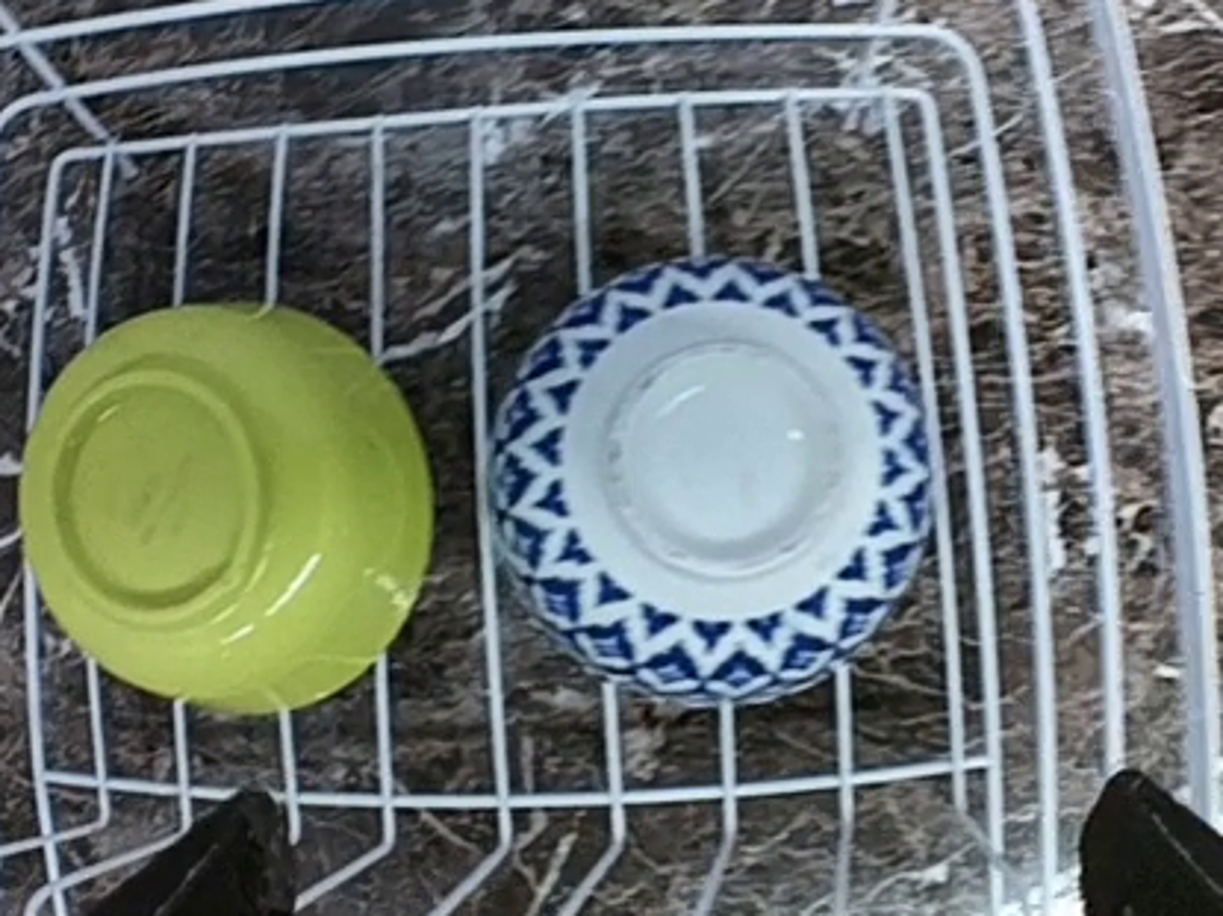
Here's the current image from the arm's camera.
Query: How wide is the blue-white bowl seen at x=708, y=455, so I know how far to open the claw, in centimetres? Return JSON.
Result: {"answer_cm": 10.0}
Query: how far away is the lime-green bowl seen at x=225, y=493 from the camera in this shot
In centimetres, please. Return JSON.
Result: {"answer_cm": 20.7}
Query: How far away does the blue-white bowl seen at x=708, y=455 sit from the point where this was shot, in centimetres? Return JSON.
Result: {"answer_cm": 20.4}
